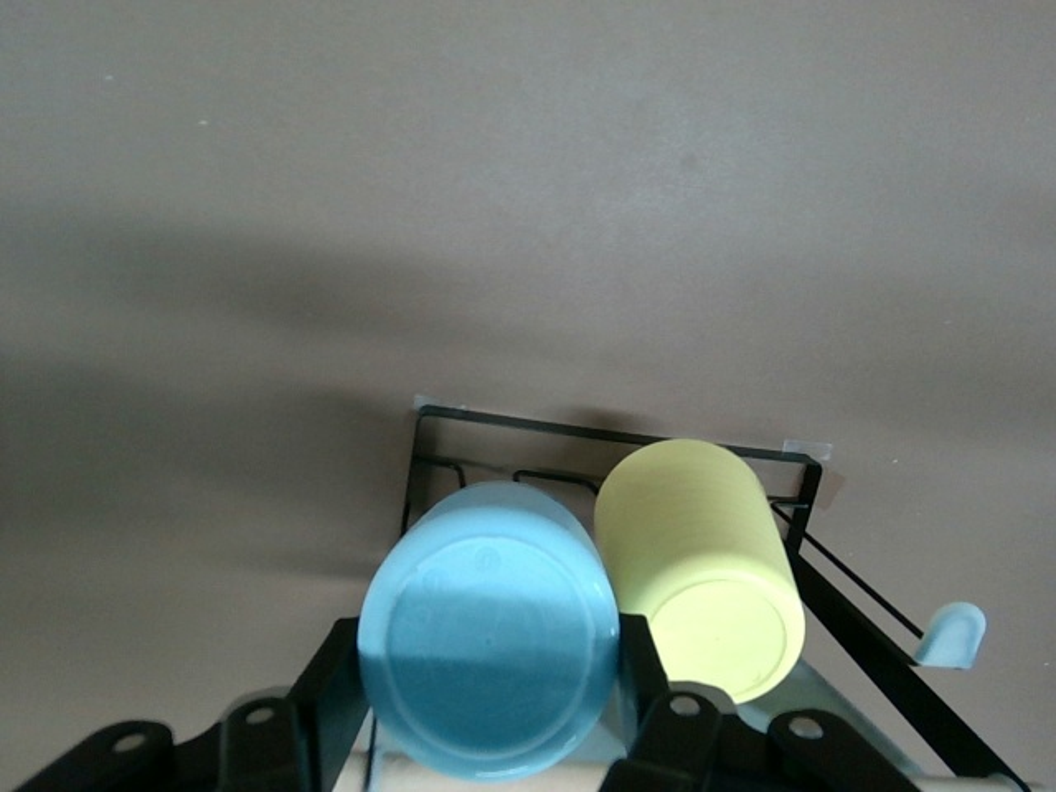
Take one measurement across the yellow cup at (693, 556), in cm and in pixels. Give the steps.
Physical size ≈ 9.9 cm
Edges: (654, 445), (746, 702)
Size in the image = √((746 − 654)² + (702 − 445)²) = 273 px
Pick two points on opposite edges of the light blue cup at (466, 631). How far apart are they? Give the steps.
Physical size ≈ 5.7 cm
Edges: (358, 631), (619, 631)
Size in the image = 619 − 358 = 261 px
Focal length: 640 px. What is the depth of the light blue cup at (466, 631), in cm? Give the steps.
Depth = focal length × physical size ÷ size in the image = 640 × 5.7 ÷ 261 = 14.0 cm
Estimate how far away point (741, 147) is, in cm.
31.9
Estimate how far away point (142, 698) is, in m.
0.362
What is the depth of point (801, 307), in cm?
34.9
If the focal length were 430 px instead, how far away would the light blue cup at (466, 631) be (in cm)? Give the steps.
Depth = focal length × physical size ÷ size in the image = 430 × 5.7 ÷ 261 = 9.4 cm
